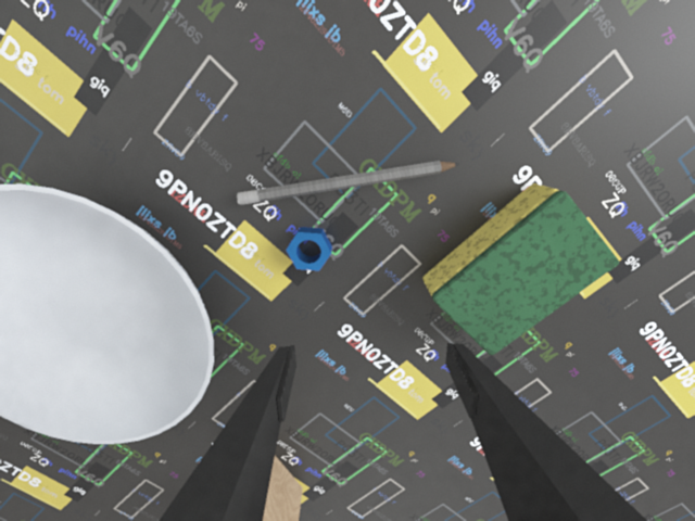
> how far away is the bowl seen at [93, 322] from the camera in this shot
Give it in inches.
Estimated at 9.8 in.
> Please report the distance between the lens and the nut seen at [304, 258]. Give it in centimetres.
Looks like 22.6 cm.
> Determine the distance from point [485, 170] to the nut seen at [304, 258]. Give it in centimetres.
Best guess: 13.0 cm.
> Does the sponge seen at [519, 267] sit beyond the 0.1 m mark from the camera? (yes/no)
yes
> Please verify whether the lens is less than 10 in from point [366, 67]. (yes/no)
yes
